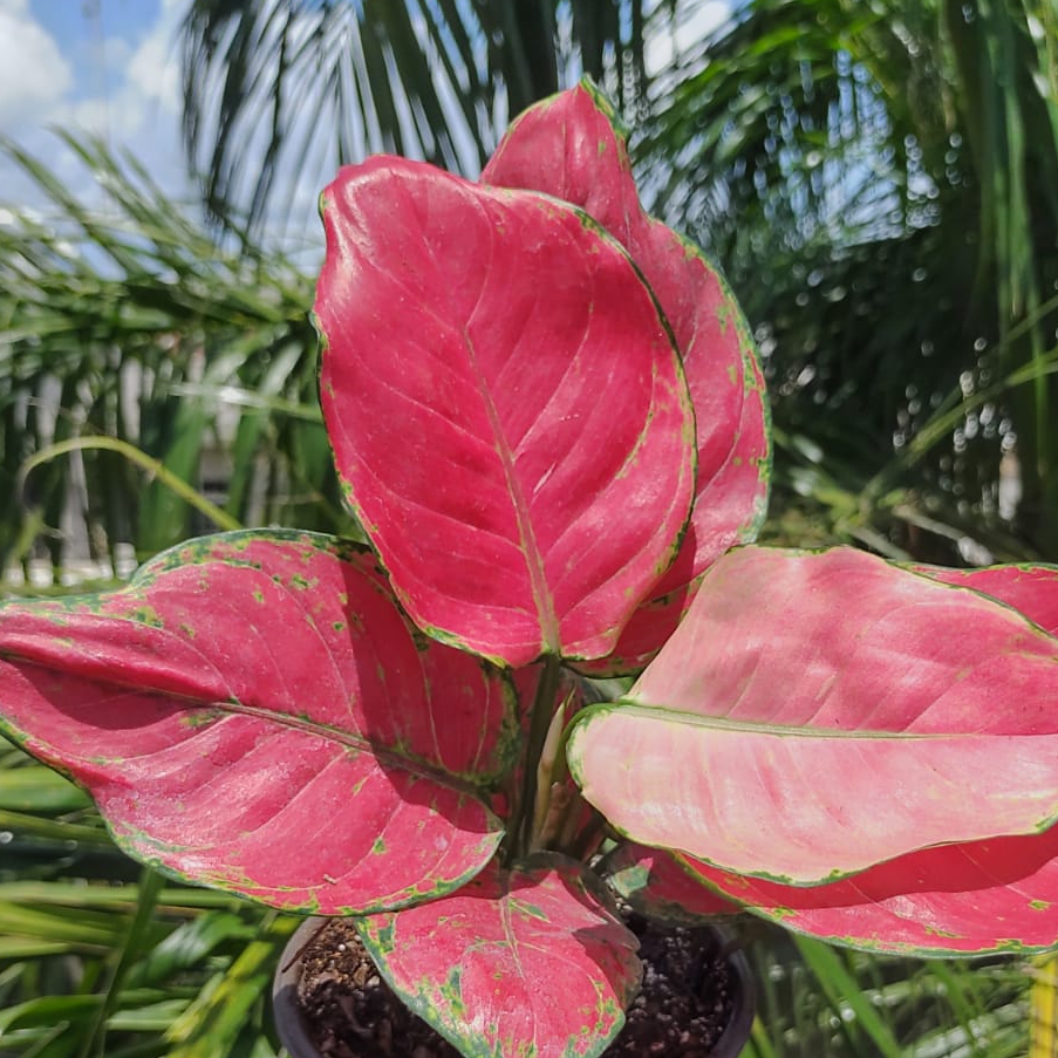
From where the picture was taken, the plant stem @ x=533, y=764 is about 39.1 cm away.
